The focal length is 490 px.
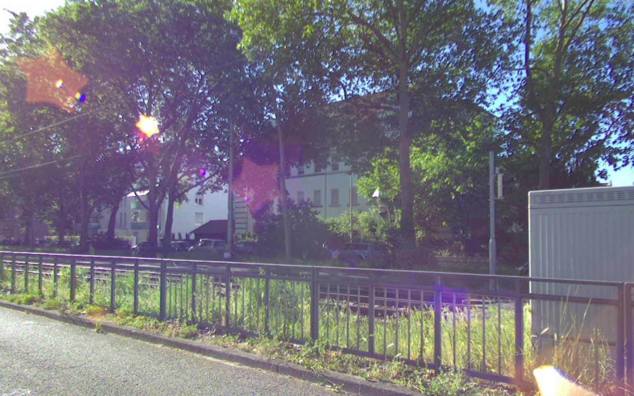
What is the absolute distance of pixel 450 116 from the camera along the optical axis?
2586cm

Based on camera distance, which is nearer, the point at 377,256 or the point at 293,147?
the point at 377,256

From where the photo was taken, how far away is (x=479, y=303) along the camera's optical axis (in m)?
11.2

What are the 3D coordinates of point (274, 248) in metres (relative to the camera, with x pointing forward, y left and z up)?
(30.16, 2.65, -3.06)

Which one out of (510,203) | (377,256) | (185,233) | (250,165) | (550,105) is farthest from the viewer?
(185,233)

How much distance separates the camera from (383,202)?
45.3m

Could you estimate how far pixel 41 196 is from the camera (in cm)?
4818

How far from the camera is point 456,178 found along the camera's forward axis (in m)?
37.4

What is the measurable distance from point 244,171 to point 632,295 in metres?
32.9

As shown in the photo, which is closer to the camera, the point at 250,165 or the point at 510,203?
the point at 250,165

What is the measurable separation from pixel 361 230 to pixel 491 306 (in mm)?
34594

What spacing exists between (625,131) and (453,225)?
1700cm

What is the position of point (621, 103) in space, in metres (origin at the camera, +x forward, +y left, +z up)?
(23.62, -13.95, 4.16)

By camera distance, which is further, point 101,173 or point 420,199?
point 101,173

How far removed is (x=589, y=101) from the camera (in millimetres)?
21813

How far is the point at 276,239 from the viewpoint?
2971 centimetres

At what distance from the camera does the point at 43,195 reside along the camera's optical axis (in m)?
47.5

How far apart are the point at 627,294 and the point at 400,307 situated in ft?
25.1

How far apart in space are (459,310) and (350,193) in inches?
1539

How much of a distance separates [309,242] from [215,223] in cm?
3727

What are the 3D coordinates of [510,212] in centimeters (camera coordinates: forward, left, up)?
(4340, -1666, -123)

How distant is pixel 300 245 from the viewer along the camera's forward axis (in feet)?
95.9

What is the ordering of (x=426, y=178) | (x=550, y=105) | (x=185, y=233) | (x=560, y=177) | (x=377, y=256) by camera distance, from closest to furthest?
(x=550, y=105) → (x=377, y=256) → (x=426, y=178) → (x=560, y=177) → (x=185, y=233)
